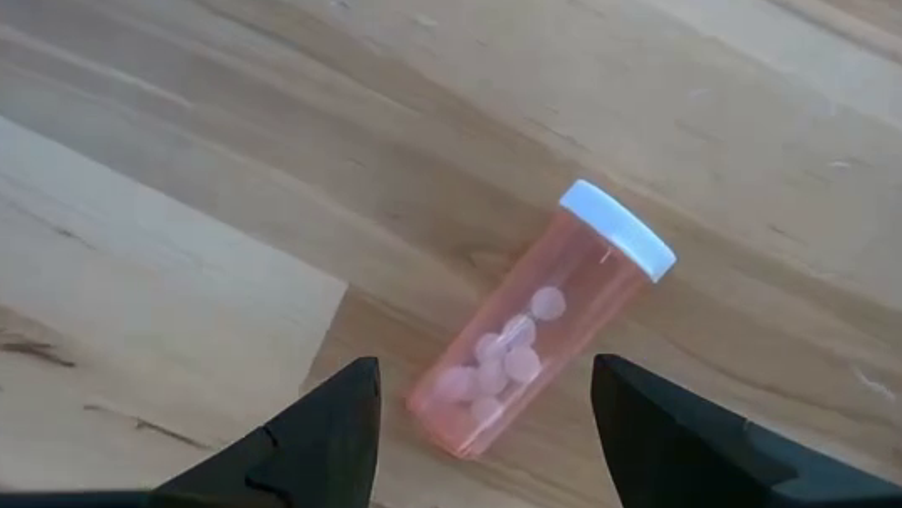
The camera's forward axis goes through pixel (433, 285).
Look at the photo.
**position of the pink-red bottle wrt camera, x right, y down, z forward, units cm?**
3.7, -0.7, 13.0

